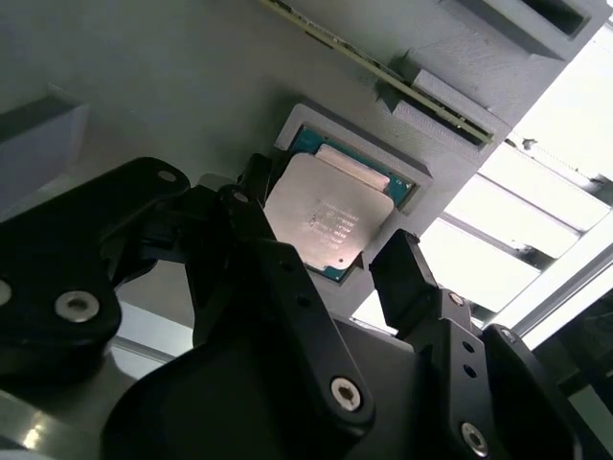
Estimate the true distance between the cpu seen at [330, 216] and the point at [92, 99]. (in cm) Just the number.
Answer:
9.9
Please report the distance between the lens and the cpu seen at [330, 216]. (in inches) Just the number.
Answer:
5.7
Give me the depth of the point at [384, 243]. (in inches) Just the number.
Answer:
6.4
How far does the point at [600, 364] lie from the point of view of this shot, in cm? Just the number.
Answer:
111.7
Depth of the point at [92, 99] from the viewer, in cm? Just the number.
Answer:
13.9
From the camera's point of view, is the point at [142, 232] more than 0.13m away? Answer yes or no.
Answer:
No.
